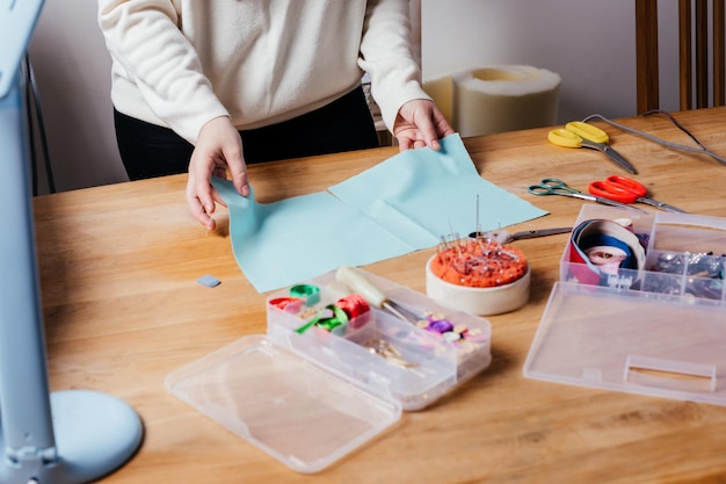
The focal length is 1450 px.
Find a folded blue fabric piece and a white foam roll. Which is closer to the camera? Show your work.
Folded blue fabric piece: at (368, 216), depth ≈ 170.7 cm
White foam roll: at (496, 99), depth ≈ 281.8 cm
Depths: 170.7 < 281.8
Closer: folded blue fabric piece
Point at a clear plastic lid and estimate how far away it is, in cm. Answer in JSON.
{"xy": [282, 403], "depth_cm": 135.1}
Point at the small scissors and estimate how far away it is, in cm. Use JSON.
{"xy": [570, 192], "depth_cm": 172.8}
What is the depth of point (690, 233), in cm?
158.5
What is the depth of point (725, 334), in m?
1.420
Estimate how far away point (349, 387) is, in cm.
136.9
